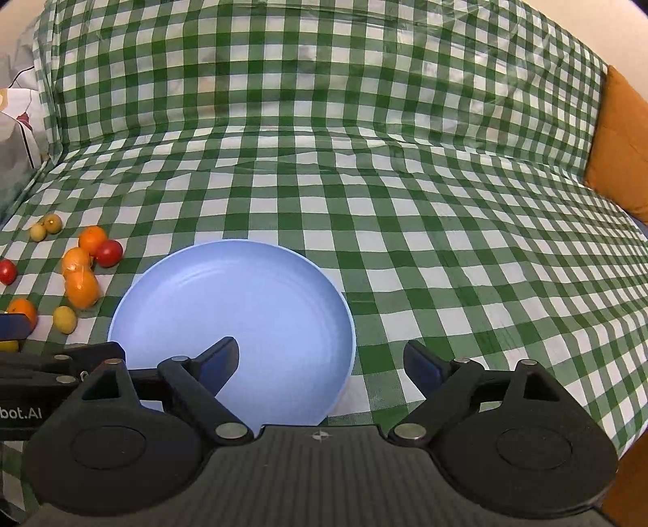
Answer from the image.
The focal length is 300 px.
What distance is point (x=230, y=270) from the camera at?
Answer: Approx. 0.279 m
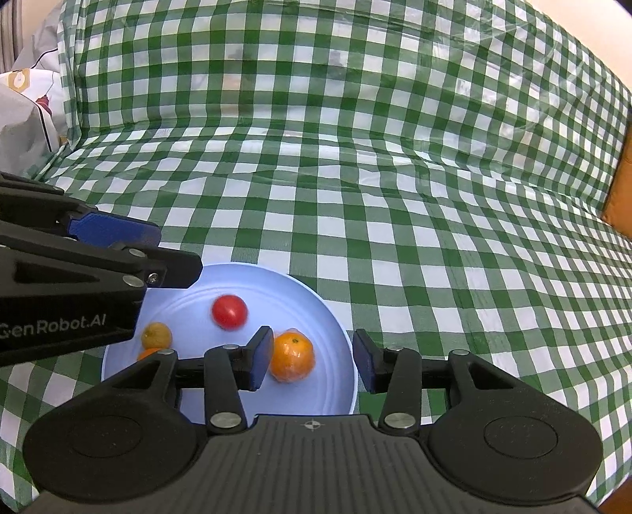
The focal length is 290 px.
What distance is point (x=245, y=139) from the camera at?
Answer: Approx. 0.447 m
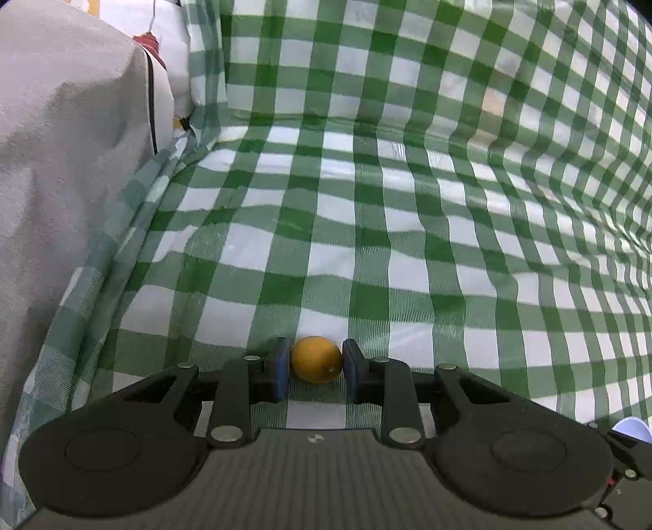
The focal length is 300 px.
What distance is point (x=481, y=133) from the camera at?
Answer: Approx. 0.314 m
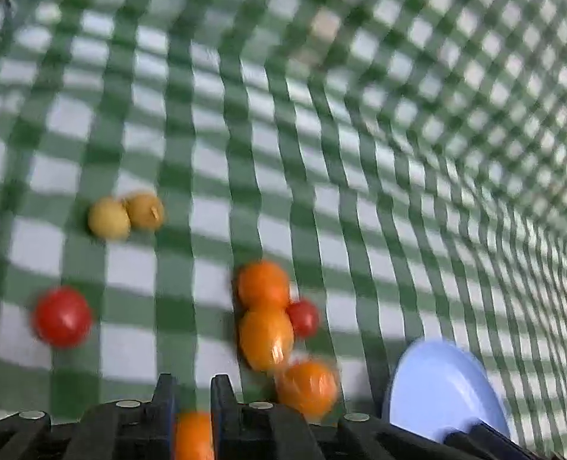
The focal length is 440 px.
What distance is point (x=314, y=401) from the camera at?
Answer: Approx. 0.258 m
